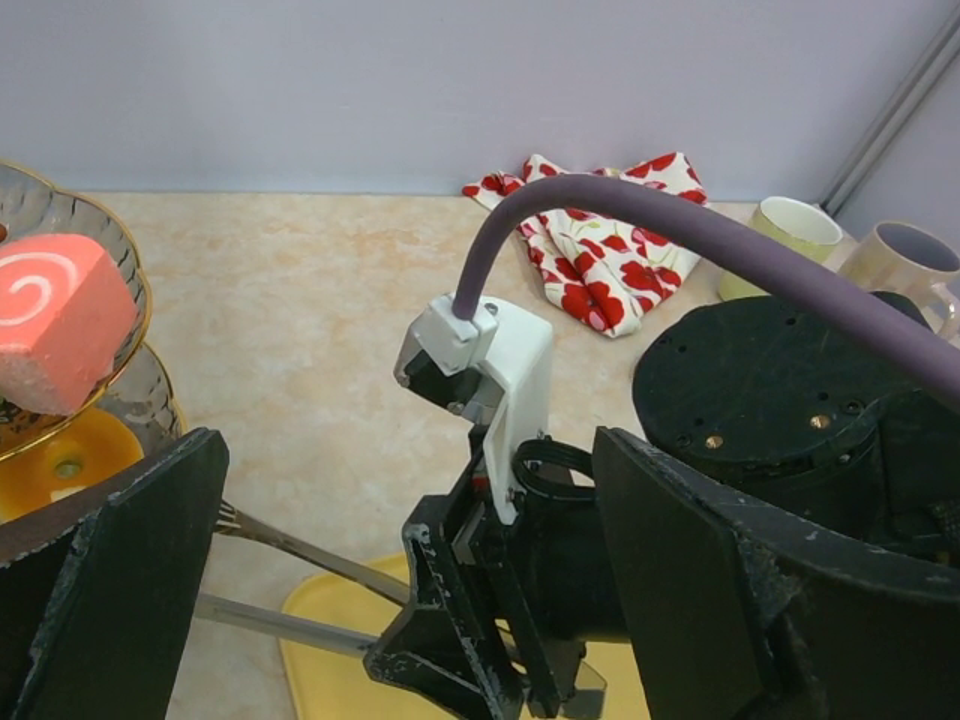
Lining my fingers up with the pink swirl roll takes a sideways move of 12.2 centimeters left.
The axial distance from the jaws to the pink swirl roll is 7.0 centimeters.
